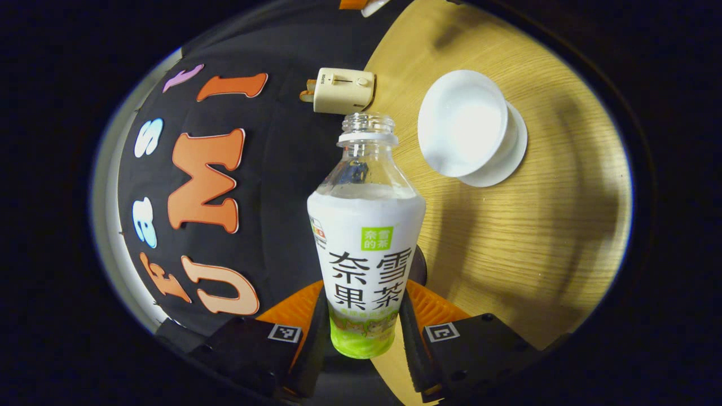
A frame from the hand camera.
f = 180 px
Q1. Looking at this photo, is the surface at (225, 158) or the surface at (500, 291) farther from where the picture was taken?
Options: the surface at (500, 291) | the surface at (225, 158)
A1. the surface at (225, 158)

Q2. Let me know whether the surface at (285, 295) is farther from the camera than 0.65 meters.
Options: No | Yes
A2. No

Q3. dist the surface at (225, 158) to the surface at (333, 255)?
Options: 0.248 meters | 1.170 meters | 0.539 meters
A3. 0.539 meters

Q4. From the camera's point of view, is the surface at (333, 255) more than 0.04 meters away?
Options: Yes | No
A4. Yes

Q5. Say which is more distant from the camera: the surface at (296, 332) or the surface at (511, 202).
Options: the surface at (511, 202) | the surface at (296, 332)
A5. the surface at (511, 202)

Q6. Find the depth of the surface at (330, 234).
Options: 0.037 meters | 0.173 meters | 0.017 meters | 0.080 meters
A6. 0.080 meters

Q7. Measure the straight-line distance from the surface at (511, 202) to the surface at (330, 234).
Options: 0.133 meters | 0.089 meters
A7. 0.133 meters

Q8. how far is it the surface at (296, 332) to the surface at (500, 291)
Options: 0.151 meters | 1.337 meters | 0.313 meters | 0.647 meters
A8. 0.151 meters

